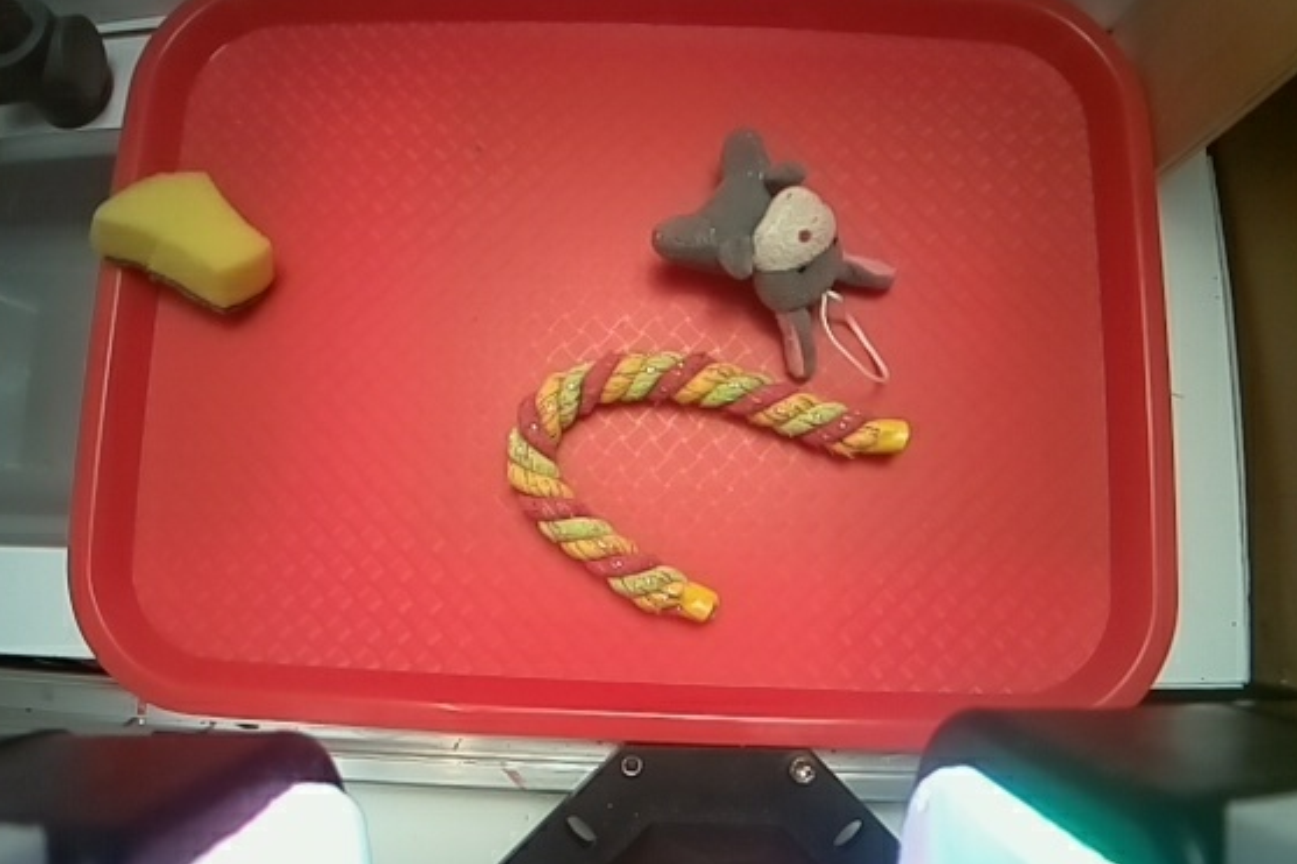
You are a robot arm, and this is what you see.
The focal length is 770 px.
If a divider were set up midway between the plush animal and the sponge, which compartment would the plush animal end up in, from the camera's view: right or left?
right
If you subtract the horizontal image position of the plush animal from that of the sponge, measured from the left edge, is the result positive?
no
